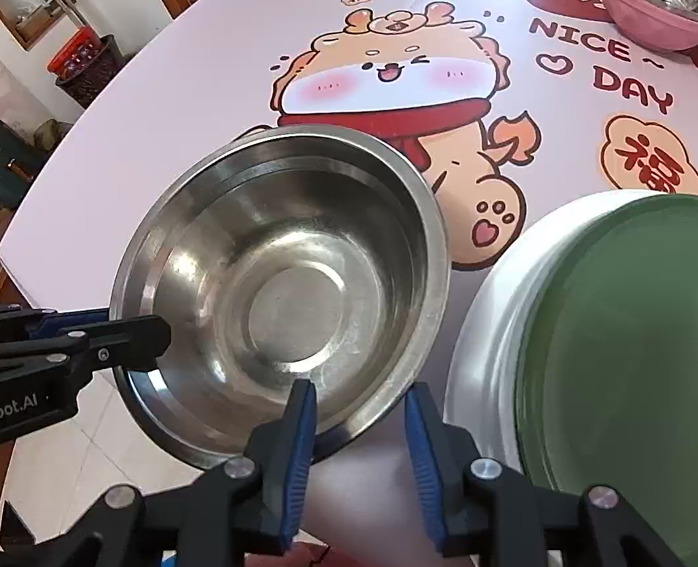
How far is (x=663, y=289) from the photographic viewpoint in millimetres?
132

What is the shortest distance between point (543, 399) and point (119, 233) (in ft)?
0.958

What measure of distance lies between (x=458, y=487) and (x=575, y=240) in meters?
0.123

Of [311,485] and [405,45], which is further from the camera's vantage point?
[405,45]

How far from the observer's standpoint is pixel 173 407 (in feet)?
0.514

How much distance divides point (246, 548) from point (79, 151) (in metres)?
0.435

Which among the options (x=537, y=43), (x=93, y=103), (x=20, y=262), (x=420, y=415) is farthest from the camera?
(x=93, y=103)

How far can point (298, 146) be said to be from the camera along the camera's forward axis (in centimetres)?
18.3

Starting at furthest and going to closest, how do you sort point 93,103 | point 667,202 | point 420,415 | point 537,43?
point 93,103
point 537,43
point 667,202
point 420,415

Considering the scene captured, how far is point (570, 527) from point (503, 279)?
0.393 ft

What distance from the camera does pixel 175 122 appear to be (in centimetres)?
30.5

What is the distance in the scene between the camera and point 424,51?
273 millimetres

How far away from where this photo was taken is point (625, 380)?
12.6 centimetres

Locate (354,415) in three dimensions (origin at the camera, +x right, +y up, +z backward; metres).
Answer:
(0.002, -0.042, -0.123)

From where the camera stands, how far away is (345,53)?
11.45 inches

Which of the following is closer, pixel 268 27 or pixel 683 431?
pixel 683 431

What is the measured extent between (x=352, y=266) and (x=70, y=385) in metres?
0.135

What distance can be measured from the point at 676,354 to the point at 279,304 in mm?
188

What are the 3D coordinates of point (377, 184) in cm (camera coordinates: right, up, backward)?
(1.2, 4.3, -17.0)

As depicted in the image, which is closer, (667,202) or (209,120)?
(667,202)

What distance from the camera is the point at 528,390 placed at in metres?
0.136

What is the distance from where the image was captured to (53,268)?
0.274 m

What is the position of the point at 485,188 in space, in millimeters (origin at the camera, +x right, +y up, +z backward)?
(76, 54, -210)
